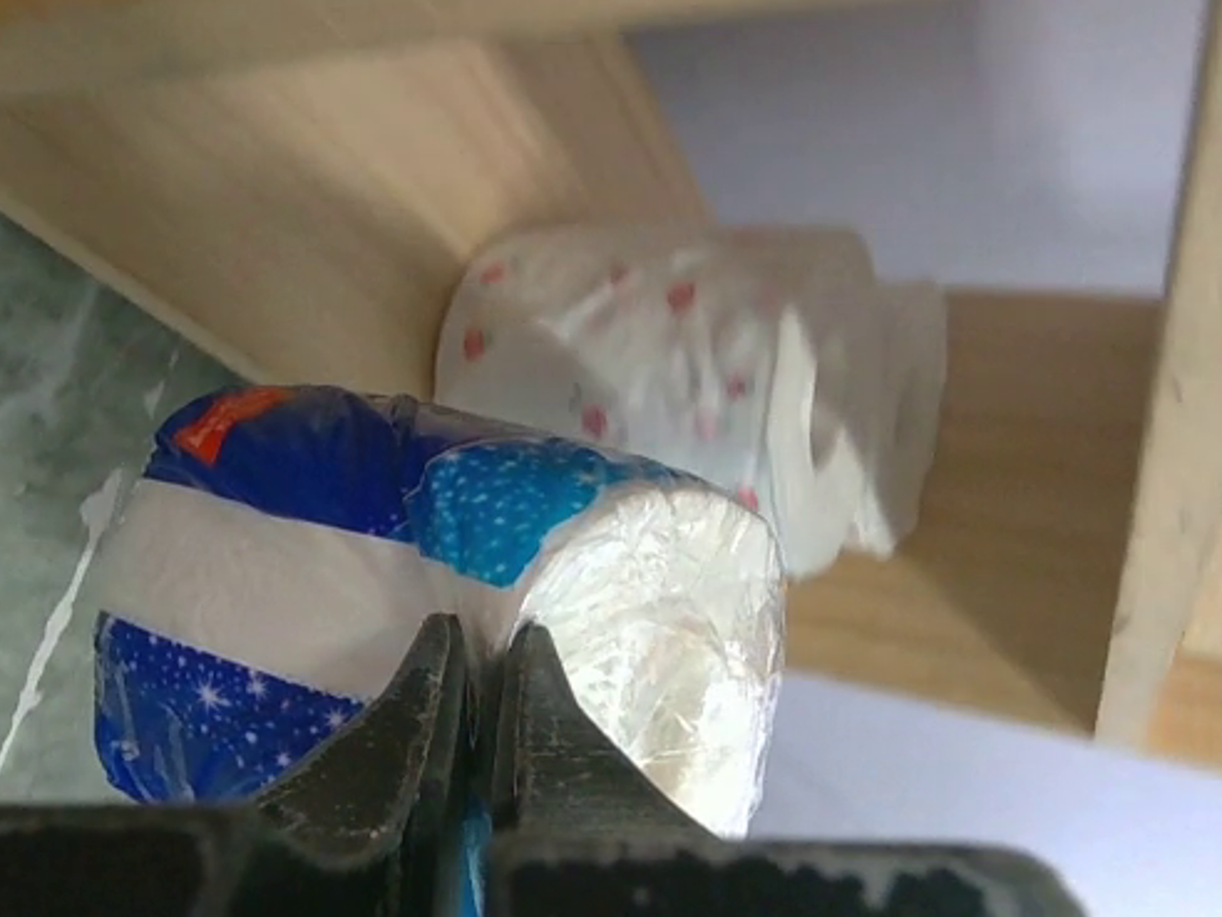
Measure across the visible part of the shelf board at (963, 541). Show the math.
True size ~ 19.0 cm
Endpoints: (934, 700), (1009, 294)
Size in the image = sqrt((1009 - 934)**2 + (700 - 294)**2) = 413 px
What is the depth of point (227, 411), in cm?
17.5
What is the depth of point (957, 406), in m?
0.441
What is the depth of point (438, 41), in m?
0.108
